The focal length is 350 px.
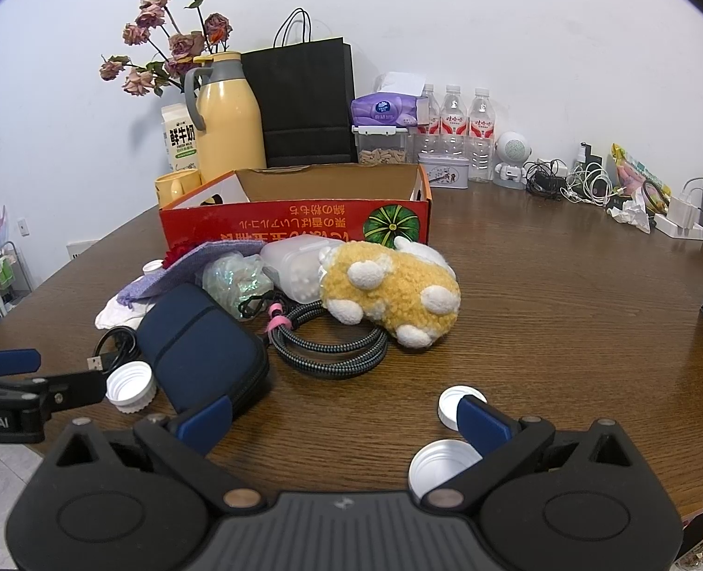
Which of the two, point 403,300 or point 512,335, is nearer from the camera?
point 403,300

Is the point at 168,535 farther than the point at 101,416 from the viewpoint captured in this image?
No

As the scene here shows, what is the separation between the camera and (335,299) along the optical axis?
0.758ft

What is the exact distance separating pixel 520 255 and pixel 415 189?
0.209 meters

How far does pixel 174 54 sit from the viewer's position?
536 millimetres

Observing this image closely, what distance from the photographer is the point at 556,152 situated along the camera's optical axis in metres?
0.711

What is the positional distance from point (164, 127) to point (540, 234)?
30.78 inches

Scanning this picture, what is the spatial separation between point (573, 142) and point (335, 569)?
95.0 cm

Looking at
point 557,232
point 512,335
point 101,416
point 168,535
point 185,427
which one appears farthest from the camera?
point 557,232

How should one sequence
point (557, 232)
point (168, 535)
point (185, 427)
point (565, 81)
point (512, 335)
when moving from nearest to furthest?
point (168, 535) < point (185, 427) < point (512, 335) < point (557, 232) < point (565, 81)

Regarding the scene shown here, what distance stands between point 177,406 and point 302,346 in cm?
9.6

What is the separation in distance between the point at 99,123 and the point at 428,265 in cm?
120.4

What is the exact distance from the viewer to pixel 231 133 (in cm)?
58.6

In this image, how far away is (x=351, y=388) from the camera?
0.222 meters

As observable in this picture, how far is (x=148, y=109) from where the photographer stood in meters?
0.807

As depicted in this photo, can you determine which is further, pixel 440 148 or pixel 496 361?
pixel 440 148

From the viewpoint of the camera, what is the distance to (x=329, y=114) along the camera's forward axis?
66.9cm

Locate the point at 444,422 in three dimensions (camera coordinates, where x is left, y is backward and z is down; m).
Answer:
(-0.056, -0.188, 0.080)

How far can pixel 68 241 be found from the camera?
1094 mm

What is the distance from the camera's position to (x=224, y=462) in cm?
17.1

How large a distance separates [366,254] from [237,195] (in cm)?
43.1

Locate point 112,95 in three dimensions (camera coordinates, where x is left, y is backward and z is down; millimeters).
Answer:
(753, -786, -632)

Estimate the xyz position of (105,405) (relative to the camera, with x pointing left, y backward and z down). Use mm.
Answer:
(188, -203, 87)
